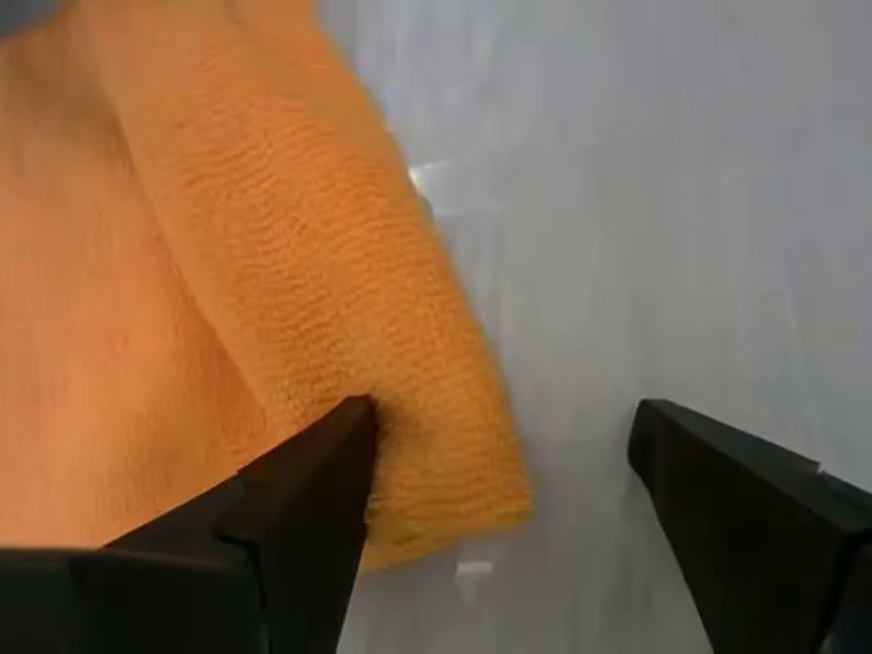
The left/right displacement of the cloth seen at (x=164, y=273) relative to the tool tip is 76 millimeters left.
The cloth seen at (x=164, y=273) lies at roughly 131 millimeters from the camera.
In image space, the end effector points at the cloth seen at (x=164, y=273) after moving up.
